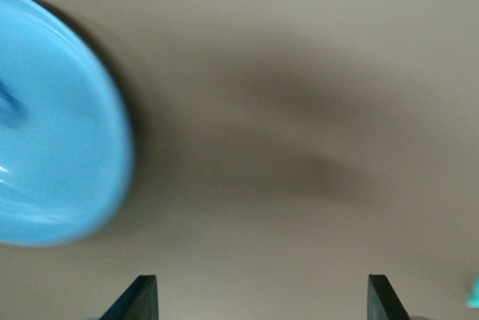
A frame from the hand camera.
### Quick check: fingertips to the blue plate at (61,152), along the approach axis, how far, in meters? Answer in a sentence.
Only counting the approach direction, the blue plate at (61,152) is forward of the fingertip plane by 0.117 meters.

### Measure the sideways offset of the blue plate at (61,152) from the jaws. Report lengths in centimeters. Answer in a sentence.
The sideways correction needed to align the end effector with the blue plate at (61,152) is 16.4 centimeters left.

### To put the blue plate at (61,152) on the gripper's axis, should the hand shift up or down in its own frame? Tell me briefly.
It's up in the gripper's frame.

